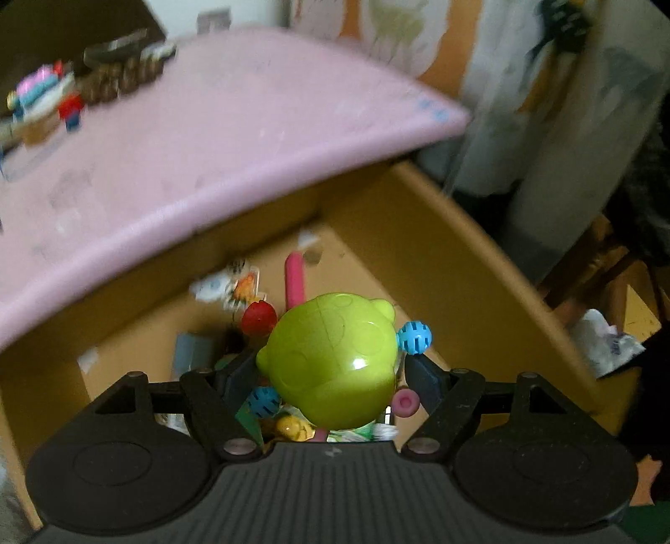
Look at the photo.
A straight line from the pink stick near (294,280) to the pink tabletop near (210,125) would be 7.2 in long.
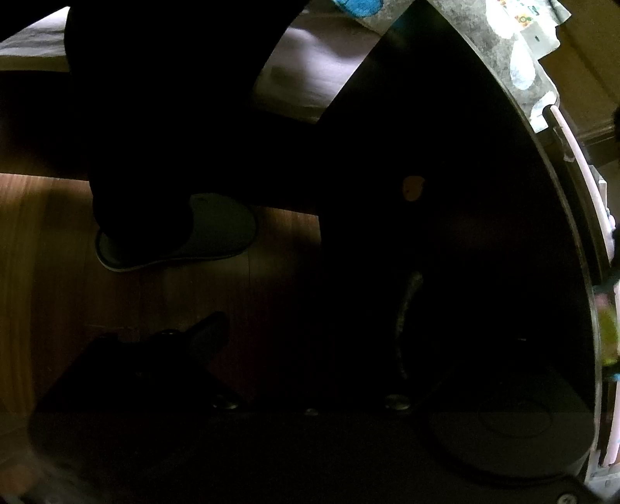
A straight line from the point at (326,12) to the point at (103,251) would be 16.2 in long.
